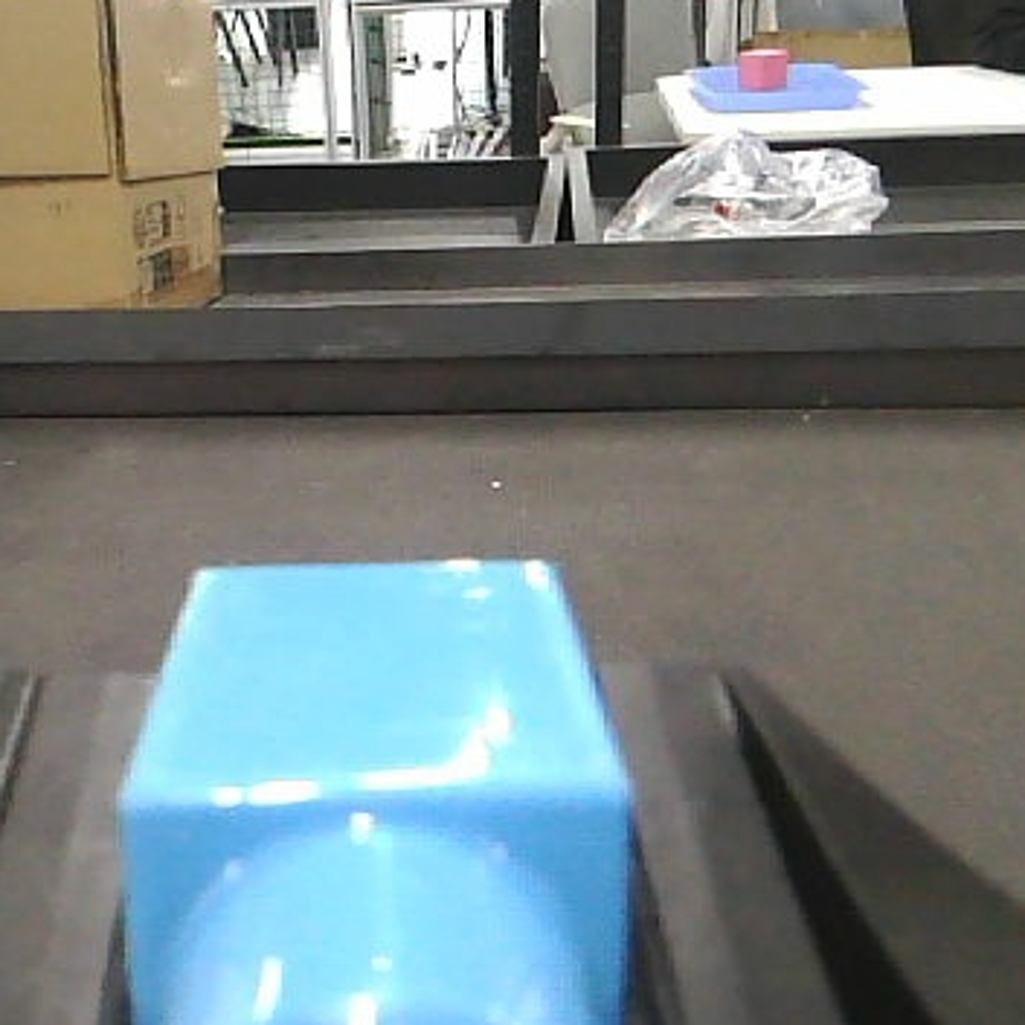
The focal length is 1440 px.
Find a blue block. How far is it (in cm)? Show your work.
Pixel: (378, 814)
Edge pixels: (123, 843), (631, 843)
Size in pixels = 631 - 123 = 508 px
Actual size ≈ 2.9 cm
Distance from the camera = focal length * actual size / size in pixels = 1440 * 2.9 / 508 = 8.2 cm
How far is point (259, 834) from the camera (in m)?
0.081
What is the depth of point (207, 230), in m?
1.128
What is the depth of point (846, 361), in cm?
88.1
